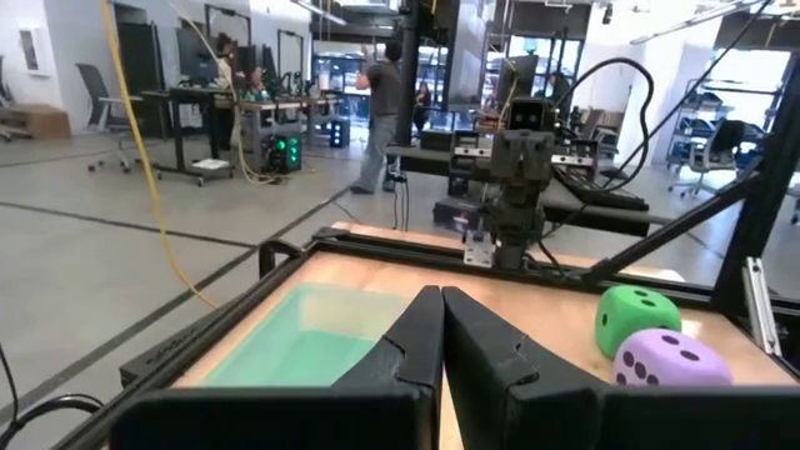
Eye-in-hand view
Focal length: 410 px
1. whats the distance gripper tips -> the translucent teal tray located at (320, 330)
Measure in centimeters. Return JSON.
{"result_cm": 44.1}
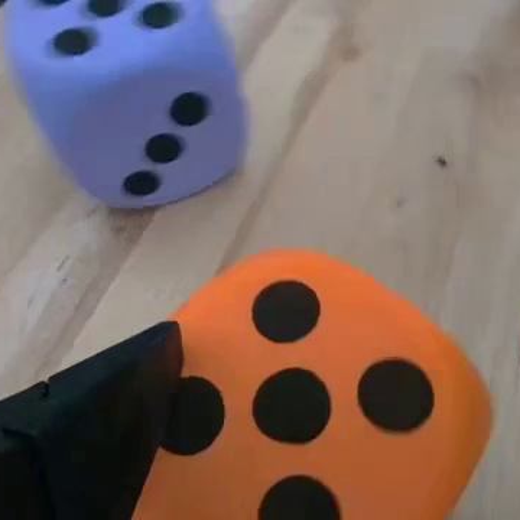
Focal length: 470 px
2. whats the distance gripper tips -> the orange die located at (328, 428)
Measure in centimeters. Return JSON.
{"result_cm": 2.4}
